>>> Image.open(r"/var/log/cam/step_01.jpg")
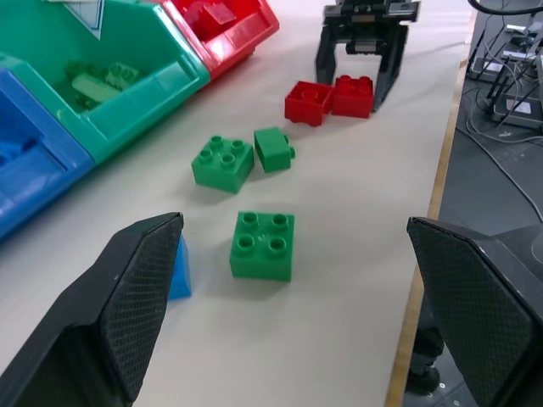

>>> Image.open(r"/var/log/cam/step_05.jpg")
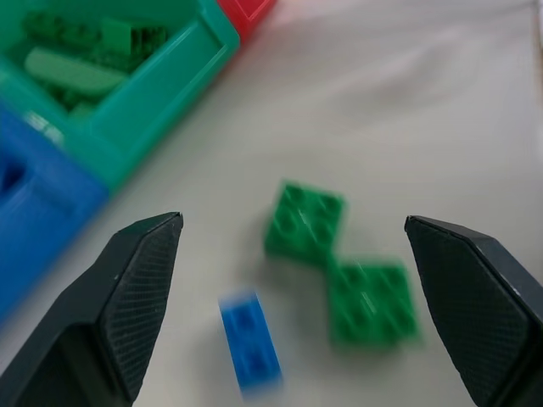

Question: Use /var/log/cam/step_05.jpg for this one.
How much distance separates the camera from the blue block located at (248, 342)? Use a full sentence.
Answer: The scene depth at the blue block located at (248, 342) is 12.7 cm.

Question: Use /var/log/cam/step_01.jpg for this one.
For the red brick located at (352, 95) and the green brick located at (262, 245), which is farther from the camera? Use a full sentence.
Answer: Ranking the red brick located at (352, 95) and the green brick located at (262, 245) by depth, the farther comes out as the red brick.

